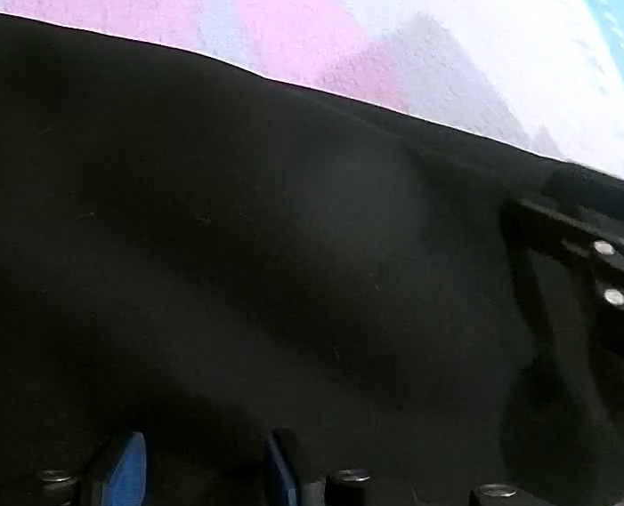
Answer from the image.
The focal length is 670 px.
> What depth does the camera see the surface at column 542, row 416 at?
Approximately 21.6 cm.
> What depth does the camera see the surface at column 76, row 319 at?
Approximately 14.2 cm.
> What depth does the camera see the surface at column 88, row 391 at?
Approximately 13.9 cm.
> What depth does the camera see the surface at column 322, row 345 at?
Approximately 17.4 cm.
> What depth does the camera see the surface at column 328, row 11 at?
Approximately 26.2 cm.
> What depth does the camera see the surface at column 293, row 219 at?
Approximately 18.2 cm.
